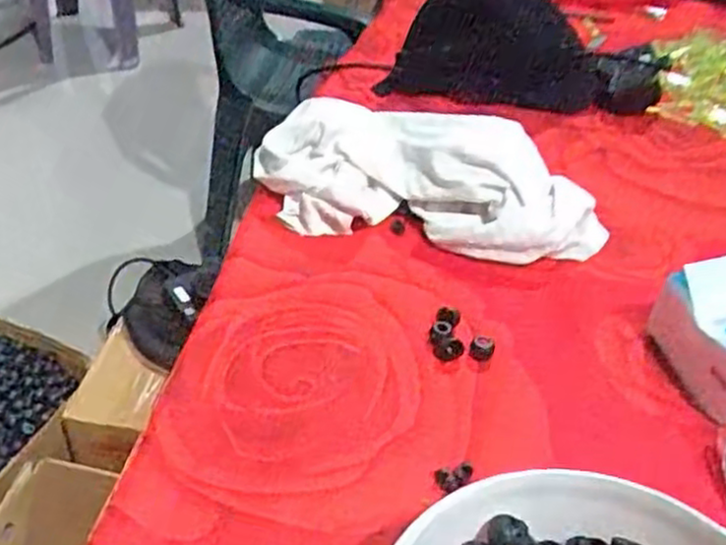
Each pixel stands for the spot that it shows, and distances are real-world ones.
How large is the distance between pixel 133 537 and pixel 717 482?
30.0 cm

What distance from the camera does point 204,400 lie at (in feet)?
1.370

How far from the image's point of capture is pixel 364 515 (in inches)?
14.77

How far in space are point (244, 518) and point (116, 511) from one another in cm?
6.2

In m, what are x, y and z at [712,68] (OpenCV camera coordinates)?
(0.371, -0.217, 0.794)

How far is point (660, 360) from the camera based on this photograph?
0.450 meters

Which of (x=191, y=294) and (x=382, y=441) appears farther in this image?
(x=191, y=294)

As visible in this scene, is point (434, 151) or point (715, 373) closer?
point (715, 373)

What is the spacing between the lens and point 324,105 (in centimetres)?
59.0

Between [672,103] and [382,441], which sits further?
[672,103]

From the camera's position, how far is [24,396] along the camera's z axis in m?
0.804

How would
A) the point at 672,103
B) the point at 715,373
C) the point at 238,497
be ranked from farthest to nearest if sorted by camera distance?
the point at 672,103
the point at 715,373
the point at 238,497

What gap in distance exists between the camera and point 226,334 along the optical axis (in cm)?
46.0

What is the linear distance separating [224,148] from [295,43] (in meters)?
0.205

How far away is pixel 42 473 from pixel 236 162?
23.75 inches

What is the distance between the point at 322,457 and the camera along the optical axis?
40.0 centimetres

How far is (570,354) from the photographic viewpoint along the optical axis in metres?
0.461

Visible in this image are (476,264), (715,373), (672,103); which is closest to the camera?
(715,373)

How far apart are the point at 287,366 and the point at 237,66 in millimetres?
745

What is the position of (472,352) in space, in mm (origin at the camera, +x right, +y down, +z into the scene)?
(68, 50, 464)

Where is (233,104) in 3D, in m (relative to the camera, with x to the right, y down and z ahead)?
(-0.195, -0.253, 1.129)

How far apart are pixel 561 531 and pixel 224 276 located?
0.269m

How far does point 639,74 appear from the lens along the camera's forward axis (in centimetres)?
72.5
